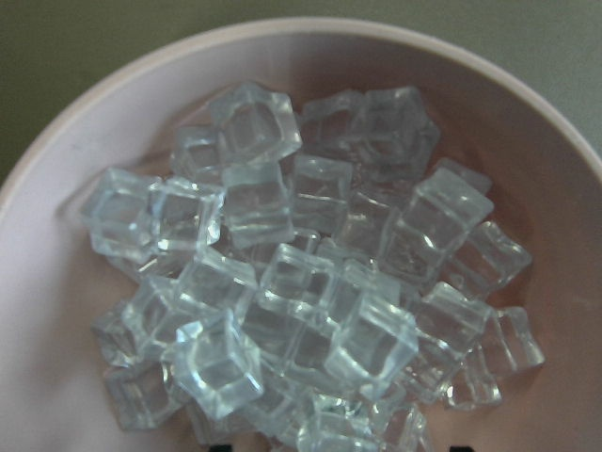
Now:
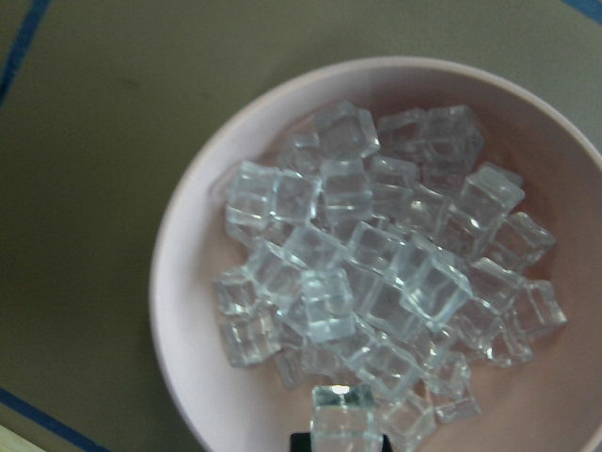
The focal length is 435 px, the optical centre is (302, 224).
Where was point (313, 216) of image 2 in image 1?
[215, 239]
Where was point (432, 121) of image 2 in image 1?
[371, 107]
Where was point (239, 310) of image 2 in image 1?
[126, 361]
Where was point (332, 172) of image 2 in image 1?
[238, 181]
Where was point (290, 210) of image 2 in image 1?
[184, 232]
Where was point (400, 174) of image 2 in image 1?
[333, 178]
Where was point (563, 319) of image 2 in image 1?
[539, 358]
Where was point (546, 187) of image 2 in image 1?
[521, 195]
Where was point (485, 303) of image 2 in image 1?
[442, 344]
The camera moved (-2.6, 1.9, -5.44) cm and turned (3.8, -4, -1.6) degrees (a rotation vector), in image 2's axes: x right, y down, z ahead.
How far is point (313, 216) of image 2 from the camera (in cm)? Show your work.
Same point in image 1: (215, 239)
Lens distortion: small
With the camera's turn undone = (215, 239) rotated by (-3.8, 4, 1.6) degrees = (245, 266)
Disparity in x = 245 - 313 = -68 px
Pixels from centre = 245 - 302 = -57 px
Depth = (focal length · move right - pixels from centre · move ahead) / disparity = (435 · (-2.6) - (-57) · (-5.44)) / (-68) = (-1131 - 310.08) / (-68) = -1441.08 / (-68) = 21.2 cm
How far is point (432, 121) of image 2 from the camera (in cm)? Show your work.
Same point in image 1: (371, 107)
Lens distortion: small
With the camera's turn undone = (371, 107) rotated by (-3.8, 4, 1.6) degrees = (404, 138)
Disparity in x = 404 - 432 = -28 px
Pixels from centre = 404 - 302 = 102 px
Depth = (focal length · move right - pixels from centre · move ahead) / disparity = (435 · (-2.6) - 102 · (-5.44)) / (-28) = (-1131 - (-554.88)) / (-28) = -576.12 / (-28) = 20.6 cm
